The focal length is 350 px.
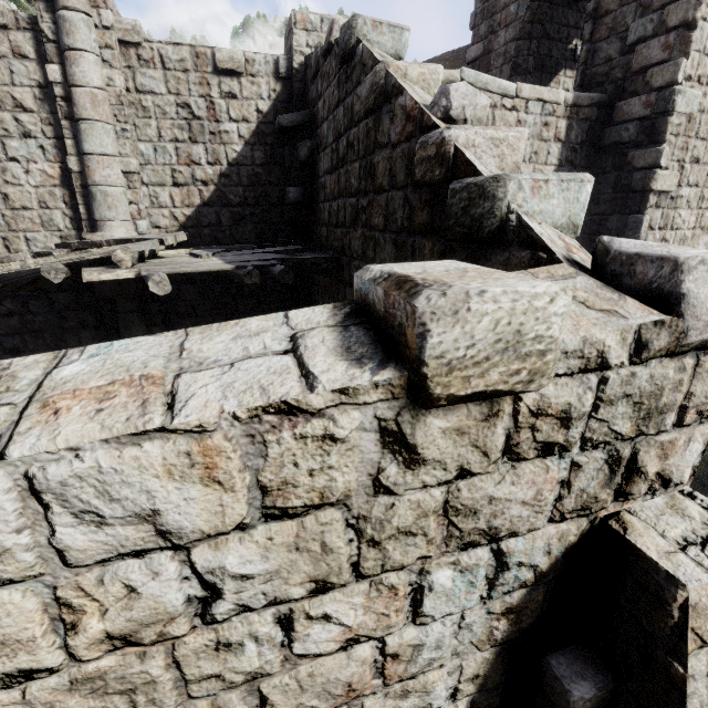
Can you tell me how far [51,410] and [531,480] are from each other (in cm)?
206

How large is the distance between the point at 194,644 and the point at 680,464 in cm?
282

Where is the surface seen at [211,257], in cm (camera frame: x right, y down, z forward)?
(-253, -172, 630)

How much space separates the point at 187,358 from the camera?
1.43 m

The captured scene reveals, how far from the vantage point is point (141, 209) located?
8.48m

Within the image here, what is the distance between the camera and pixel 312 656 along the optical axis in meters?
1.77

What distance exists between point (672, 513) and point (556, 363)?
146 centimetres

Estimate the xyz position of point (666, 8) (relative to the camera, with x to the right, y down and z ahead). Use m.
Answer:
(5.46, -6.03, 6.18)

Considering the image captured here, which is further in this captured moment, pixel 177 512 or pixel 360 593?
pixel 360 593

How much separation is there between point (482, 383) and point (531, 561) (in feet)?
4.55

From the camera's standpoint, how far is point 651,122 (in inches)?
262

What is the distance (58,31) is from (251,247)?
542cm

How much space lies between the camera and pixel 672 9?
6117mm

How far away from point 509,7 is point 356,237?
8.80m

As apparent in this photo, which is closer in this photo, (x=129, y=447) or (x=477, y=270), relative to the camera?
(x=129, y=447)

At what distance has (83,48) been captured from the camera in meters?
7.09

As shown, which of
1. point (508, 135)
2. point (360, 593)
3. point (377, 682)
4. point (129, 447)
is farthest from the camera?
point (508, 135)

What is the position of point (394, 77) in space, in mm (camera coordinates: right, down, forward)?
(453, -3096, 3971)

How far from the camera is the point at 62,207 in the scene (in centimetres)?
826

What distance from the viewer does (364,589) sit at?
1.71 metres

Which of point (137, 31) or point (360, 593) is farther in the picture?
point (137, 31)

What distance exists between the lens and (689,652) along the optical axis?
5.67 feet

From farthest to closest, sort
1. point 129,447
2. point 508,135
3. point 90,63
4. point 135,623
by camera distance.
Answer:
1. point 90,63
2. point 508,135
3. point 135,623
4. point 129,447
